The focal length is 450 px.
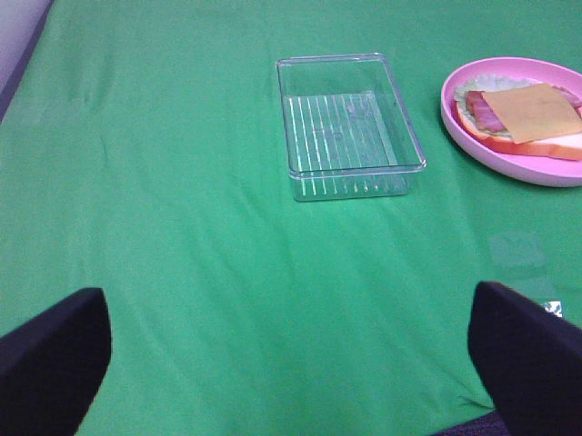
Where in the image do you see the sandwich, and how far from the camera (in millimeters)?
(527,116), 504 millimeters

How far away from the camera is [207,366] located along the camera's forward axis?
35.4 cm

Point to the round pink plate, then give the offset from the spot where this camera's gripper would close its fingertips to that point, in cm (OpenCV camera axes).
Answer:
(491, 161), offset (21.2, -7.0, 35.4)

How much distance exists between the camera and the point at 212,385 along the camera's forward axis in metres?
0.345

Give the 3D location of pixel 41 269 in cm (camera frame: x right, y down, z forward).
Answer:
(-22.3, 6.4, 40.7)

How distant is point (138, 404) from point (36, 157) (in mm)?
302

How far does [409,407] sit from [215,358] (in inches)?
5.98

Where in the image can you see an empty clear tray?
(350, 126)

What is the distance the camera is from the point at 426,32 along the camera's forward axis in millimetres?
668

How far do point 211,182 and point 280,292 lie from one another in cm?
15.0

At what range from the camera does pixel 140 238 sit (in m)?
0.429

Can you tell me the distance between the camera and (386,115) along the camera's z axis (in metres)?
0.537

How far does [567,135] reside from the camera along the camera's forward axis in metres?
0.490

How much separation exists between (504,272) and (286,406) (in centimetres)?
22.9

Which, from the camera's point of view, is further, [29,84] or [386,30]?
[386,30]

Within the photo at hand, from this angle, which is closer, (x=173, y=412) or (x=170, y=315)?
(x=173, y=412)

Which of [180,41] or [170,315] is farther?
[180,41]

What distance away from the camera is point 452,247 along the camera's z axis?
0.428m

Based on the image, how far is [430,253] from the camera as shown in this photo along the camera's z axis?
423 mm

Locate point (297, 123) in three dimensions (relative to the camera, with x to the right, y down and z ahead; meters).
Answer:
(0.010, -0.090, 0.536)
